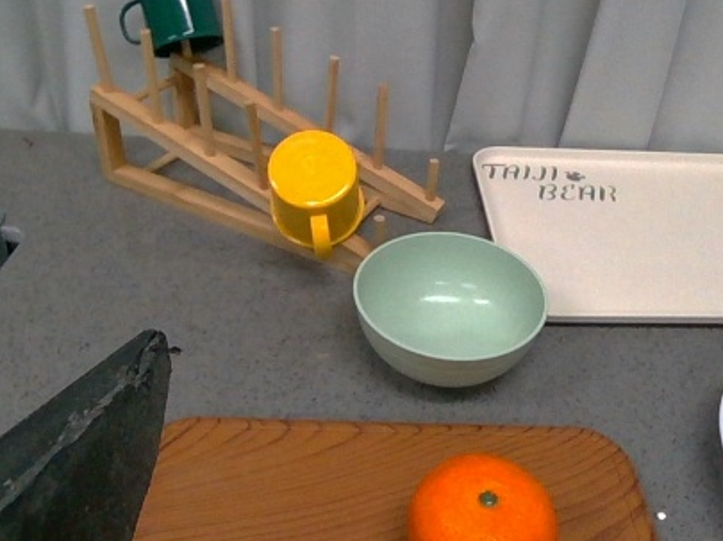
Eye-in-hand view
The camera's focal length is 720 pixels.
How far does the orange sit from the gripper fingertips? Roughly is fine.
About 252 mm
